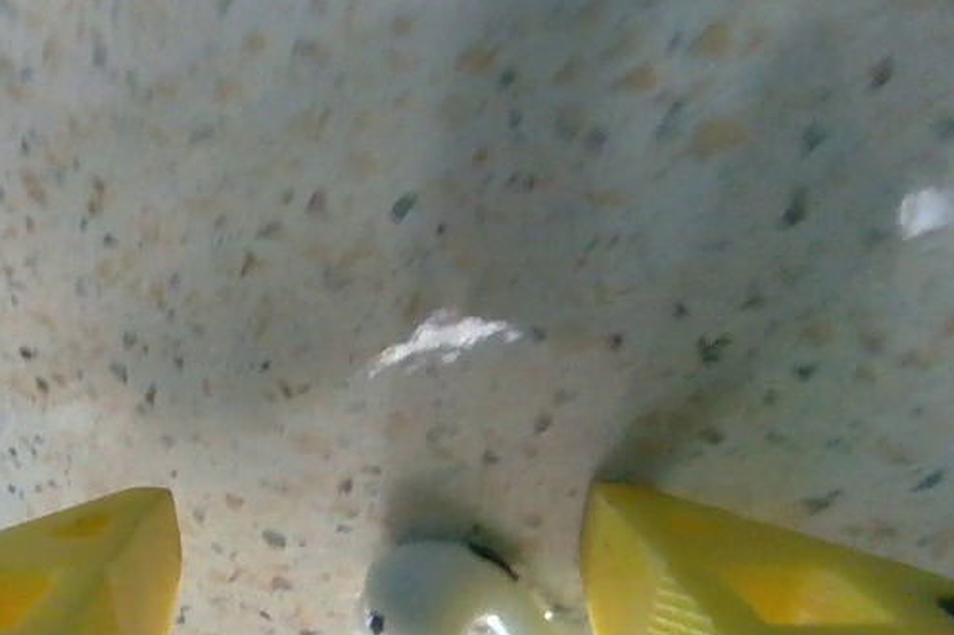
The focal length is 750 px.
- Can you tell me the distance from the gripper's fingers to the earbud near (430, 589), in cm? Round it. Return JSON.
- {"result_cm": 1}
